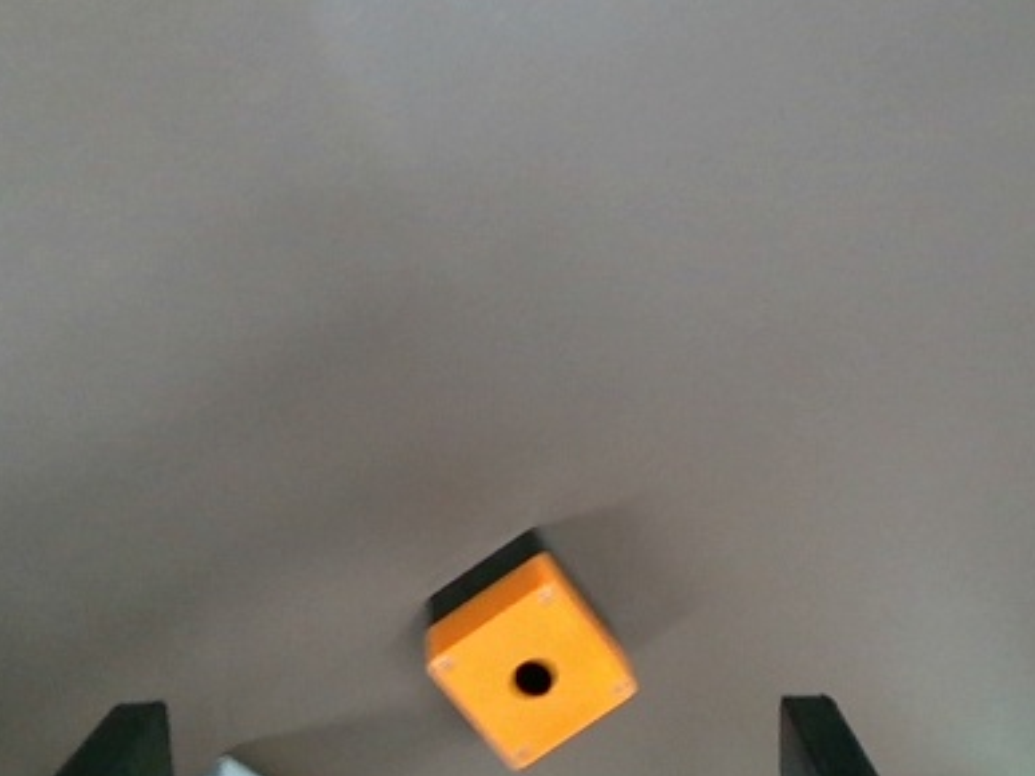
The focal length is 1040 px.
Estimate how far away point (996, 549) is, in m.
0.582
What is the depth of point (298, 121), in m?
0.477
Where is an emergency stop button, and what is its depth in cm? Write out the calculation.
Location: (522, 654)
Endpoints: (465, 576), (576, 733)
Size in the image = sqrt((576 - 465)**2 + (733 - 576)**2) = 192 px
Real size ~ 9.6 cm
Depth = focal length * real size / size in the image = 1040 * 9.6 / 192 = 52.0 cm
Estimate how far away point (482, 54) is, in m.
0.479
